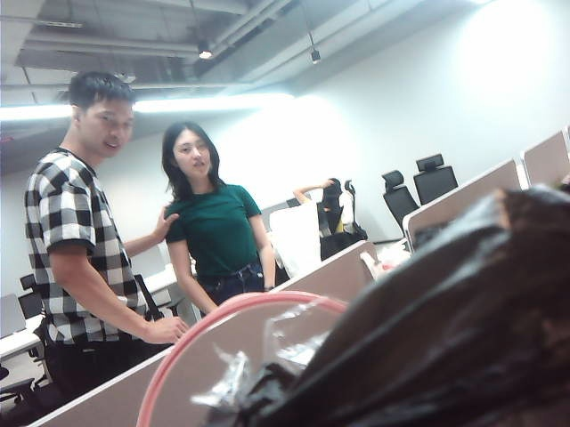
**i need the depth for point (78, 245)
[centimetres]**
108.1 cm

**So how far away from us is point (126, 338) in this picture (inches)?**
46.7 in

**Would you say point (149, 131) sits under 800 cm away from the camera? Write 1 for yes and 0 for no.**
1

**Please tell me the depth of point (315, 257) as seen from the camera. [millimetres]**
1983 mm

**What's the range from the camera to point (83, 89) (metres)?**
1.243 m

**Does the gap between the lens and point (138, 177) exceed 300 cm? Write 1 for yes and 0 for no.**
1

